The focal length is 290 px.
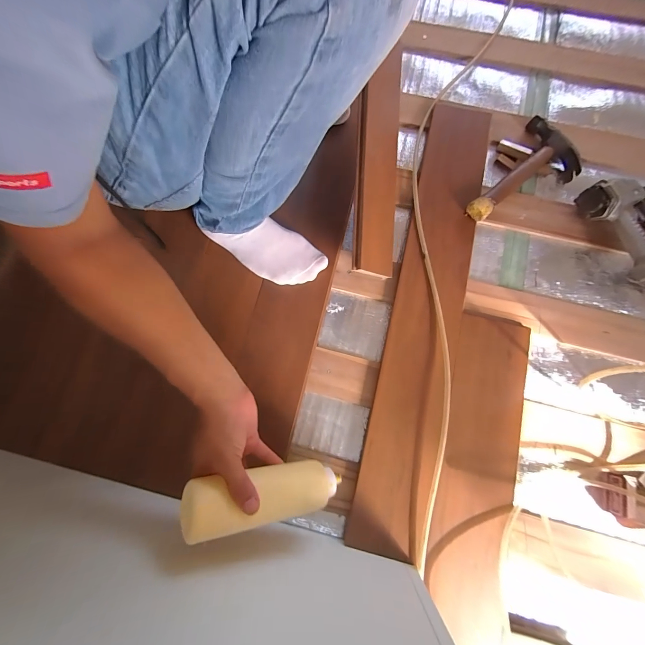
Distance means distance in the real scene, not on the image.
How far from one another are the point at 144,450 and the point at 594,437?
77.1 centimetres

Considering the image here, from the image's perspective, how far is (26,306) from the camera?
53.8 cm

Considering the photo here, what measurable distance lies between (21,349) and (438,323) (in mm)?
751

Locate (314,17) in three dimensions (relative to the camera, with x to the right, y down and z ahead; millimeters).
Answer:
(-5, -181, 174)

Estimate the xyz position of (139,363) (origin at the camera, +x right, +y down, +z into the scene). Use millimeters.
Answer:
(-343, 78, 549)

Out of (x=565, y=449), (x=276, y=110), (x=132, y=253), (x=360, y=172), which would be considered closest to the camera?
(x=276, y=110)

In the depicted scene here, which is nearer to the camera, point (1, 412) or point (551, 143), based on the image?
point (1, 412)

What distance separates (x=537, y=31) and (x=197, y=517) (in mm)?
1149

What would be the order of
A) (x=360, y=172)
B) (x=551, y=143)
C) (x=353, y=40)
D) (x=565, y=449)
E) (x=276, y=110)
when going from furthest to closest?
(x=551, y=143) > (x=565, y=449) > (x=360, y=172) > (x=276, y=110) > (x=353, y=40)

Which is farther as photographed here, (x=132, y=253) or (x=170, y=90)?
(x=132, y=253)

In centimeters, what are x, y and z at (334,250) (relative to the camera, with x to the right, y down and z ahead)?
(2.2, -13.4, 54.8)

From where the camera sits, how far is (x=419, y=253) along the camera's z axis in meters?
0.55

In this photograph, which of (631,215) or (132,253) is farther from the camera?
(631,215)

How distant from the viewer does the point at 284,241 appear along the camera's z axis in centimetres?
51.9

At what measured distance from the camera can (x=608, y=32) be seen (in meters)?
0.67

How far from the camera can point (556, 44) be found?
2.199 feet

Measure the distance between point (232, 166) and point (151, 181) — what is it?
0.12 m

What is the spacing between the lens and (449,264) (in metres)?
0.53

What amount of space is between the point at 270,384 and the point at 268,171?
1.093ft

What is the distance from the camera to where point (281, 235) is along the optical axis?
20.40 inches

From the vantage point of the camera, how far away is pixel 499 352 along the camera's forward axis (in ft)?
1.64

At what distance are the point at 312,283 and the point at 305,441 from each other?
11.03 inches

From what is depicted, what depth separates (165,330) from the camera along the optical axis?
12.54 inches
